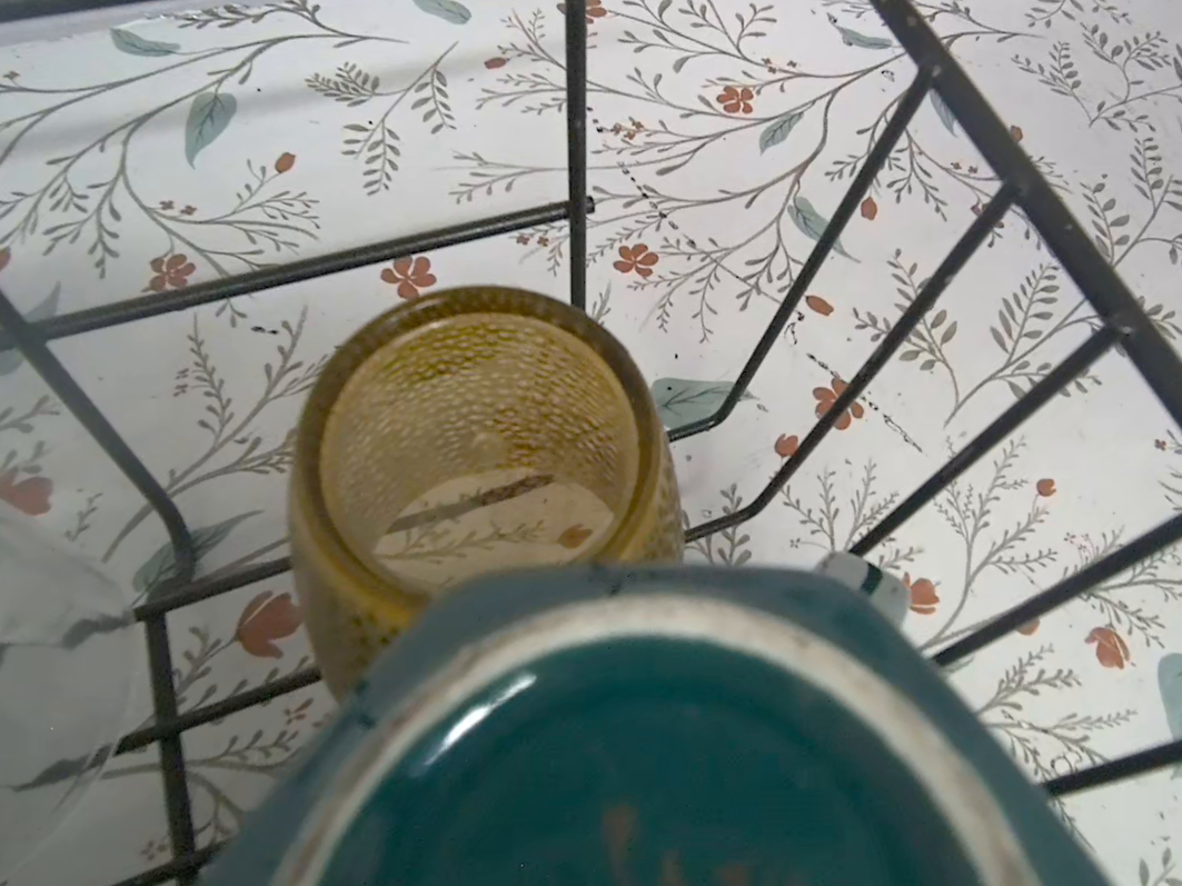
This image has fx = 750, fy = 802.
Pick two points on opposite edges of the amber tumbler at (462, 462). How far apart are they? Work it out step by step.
True size: about 5.0 cm
Edges: (291, 532), (648, 387)
Size in the image = sqrt((648 - 291)^2 + (532 - 387)^2) = 385 px
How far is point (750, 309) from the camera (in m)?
0.252
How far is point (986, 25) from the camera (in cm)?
34.3
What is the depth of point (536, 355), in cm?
11.4
